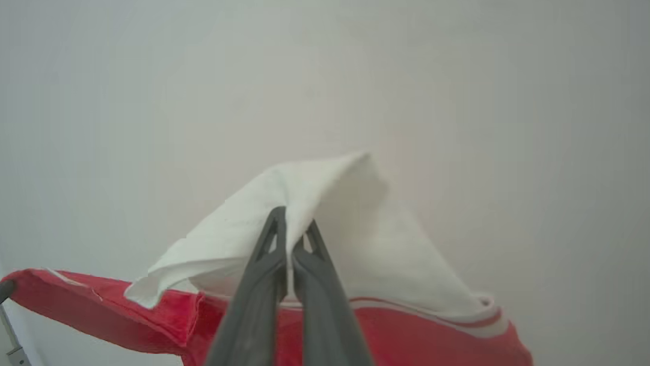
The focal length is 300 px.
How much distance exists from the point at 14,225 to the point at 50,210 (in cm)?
12.0

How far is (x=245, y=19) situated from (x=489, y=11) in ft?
0.84

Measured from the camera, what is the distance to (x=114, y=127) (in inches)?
16.19

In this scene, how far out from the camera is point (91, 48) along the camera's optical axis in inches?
15.38

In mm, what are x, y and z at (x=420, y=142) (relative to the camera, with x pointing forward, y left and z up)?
(310, -96, 41)

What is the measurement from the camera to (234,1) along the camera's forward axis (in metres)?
0.34

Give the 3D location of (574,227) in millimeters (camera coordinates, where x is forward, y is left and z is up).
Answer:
(277, -224, -40)

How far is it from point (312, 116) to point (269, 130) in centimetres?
5.9

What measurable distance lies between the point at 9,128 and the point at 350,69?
587 mm

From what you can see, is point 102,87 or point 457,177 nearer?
point 457,177

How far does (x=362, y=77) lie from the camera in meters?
0.32

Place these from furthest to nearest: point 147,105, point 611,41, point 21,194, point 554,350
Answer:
1. point 21,194
2. point 147,105
3. point 554,350
4. point 611,41

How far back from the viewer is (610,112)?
0.27m

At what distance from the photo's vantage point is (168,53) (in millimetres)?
372

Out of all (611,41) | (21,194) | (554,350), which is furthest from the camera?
(21,194)

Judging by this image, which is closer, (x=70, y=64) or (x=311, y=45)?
(x=311, y=45)

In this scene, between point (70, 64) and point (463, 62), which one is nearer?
point (463, 62)

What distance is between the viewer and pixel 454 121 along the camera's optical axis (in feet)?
0.96

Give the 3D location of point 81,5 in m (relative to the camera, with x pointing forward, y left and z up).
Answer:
(0.380, 0.345, 0.254)

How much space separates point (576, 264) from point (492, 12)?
0.24 meters

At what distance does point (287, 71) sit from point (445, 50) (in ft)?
0.55

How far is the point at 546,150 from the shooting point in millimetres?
277

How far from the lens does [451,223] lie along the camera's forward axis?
12.39 inches
